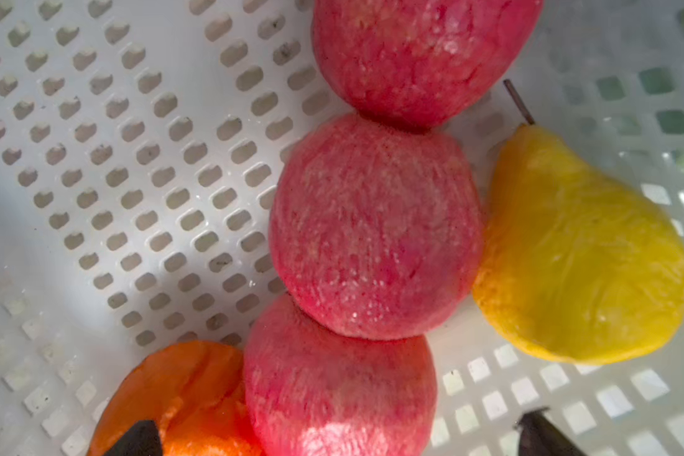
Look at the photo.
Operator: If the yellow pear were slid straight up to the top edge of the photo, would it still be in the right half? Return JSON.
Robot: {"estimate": "yes"}
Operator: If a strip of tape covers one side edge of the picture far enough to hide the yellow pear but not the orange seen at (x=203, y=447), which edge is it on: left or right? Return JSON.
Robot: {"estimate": "right"}
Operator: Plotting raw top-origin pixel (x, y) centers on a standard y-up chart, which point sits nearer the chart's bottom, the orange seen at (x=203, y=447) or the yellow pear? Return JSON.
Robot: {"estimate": "the yellow pear"}
